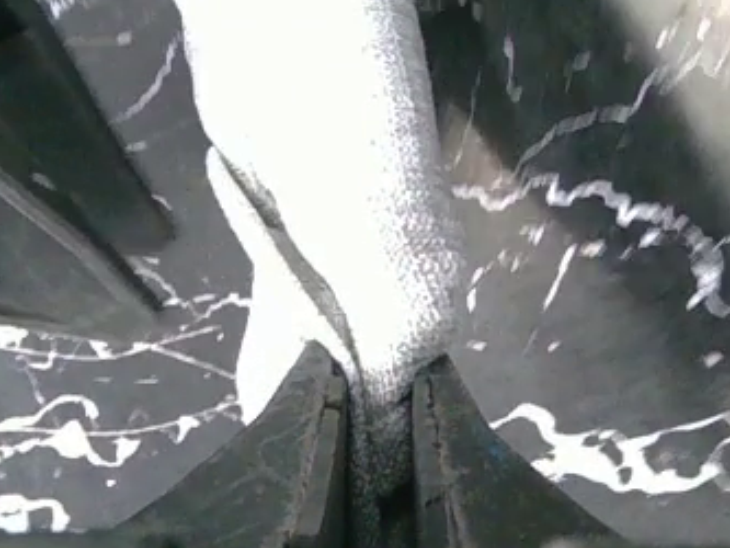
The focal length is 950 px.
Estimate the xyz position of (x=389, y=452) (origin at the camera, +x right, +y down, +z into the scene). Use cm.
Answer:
(0.3, 2.4, 12.7)

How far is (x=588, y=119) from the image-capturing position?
0.731 ft

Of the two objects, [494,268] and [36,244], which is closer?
[36,244]

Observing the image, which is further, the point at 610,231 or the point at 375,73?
the point at 610,231

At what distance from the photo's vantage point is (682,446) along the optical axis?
0.230 metres

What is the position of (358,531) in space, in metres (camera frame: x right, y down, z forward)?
(-0.001, 0.033, 0.122)

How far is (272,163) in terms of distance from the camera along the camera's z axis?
0.530ft

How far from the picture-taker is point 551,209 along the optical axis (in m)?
0.233

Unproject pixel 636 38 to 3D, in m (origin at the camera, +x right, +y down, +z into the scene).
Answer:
(0.062, -0.053, 0.212)

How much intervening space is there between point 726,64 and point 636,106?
22 mm

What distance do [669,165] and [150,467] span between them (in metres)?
0.213

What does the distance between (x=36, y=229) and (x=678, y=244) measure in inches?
5.59

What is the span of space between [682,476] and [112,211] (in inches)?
6.22

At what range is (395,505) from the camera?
0.409ft

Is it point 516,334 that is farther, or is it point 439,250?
point 516,334

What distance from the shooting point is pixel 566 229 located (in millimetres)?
232

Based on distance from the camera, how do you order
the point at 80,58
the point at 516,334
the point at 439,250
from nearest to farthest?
the point at 439,250 < the point at 516,334 < the point at 80,58

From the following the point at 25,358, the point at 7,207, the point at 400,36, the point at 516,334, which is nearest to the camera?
the point at 400,36

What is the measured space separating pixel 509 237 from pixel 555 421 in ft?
0.163

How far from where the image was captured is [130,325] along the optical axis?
21.3 cm

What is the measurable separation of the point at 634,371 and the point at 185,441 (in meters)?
0.161

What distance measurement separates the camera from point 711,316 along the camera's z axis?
8.58 inches

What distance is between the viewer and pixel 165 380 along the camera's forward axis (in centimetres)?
32.3
